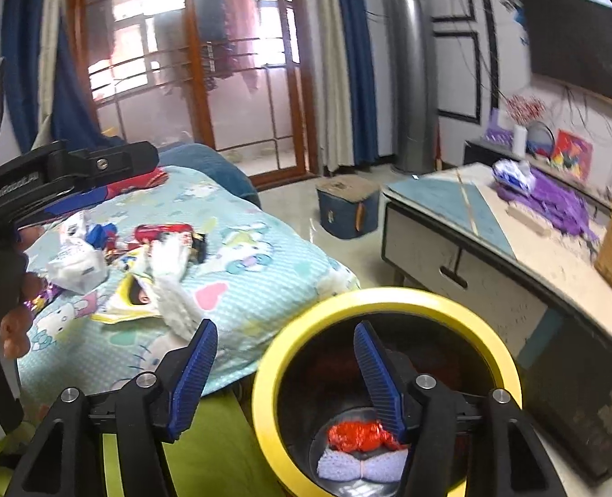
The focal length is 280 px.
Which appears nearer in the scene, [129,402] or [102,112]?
[129,402]

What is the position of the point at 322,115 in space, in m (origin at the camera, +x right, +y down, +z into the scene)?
(0.146, -1.050, 2.006)

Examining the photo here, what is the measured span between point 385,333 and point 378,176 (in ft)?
6.774

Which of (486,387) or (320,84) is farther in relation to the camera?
(320,84)

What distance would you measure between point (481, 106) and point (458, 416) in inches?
95.72

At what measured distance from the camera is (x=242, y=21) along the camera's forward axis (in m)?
1.523

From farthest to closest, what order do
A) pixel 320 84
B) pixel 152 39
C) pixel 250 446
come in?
pixel 320 84 > pixel 152 39 > pixel 250 446

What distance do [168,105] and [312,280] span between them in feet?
6.308

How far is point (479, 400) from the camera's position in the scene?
69mm

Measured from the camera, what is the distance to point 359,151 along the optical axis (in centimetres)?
214.1

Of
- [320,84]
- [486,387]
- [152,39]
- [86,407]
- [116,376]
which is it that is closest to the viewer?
[86,407]

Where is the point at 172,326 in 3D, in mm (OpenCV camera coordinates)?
(-110, 64, 203)

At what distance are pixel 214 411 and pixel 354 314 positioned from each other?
0.204 meters

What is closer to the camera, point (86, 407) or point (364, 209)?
point (86, 407)

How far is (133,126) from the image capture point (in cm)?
152.5

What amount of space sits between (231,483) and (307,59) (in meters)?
2.356

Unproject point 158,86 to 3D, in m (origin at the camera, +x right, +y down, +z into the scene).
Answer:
(-0.999, -1.146, 1.489)

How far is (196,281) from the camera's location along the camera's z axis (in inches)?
10.69

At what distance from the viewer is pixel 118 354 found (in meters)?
0.196

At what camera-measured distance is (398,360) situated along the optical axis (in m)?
0.090

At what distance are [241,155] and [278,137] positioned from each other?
347 millimetres

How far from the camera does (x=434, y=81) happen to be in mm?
1799

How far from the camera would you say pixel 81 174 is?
3.15 inches
